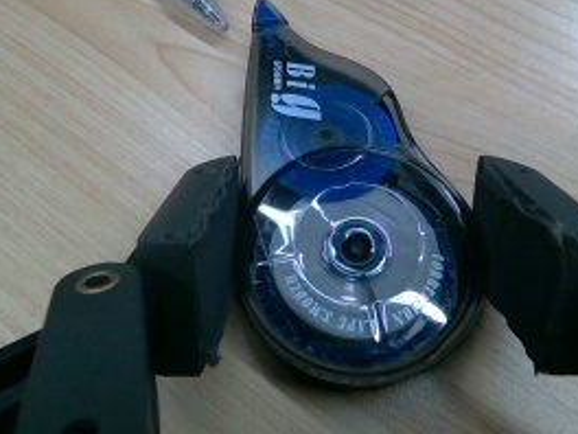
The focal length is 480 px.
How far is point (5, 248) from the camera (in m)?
0.110
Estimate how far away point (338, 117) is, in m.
0.098
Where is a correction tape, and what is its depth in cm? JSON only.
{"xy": [362, 275], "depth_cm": 8.0}
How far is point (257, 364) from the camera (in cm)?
9.6
